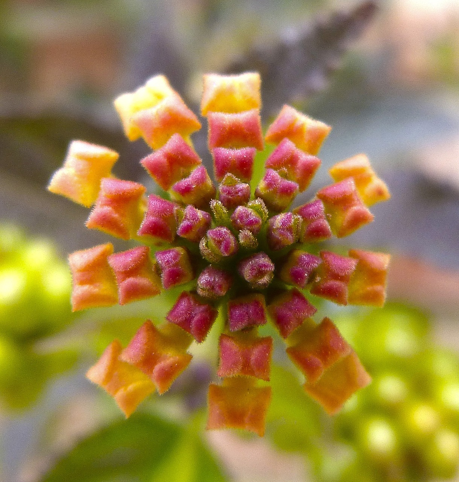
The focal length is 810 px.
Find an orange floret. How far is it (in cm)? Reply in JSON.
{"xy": [159, 353], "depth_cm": 4.6}
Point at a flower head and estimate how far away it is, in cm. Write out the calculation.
Location: (225, 249)
Edge pixels: (147, 81), (329, 411)
Size in the image = √((329 − 147)² + (411 − 81)²) = 377 px
Actual size ≈ 2.2 cm
Depth = focal length × actual size / size in the image = 810 × 2.2 / 377 = 4.7 cm
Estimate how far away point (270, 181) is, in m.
0.047
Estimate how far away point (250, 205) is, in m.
0.047
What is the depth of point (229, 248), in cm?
4.6
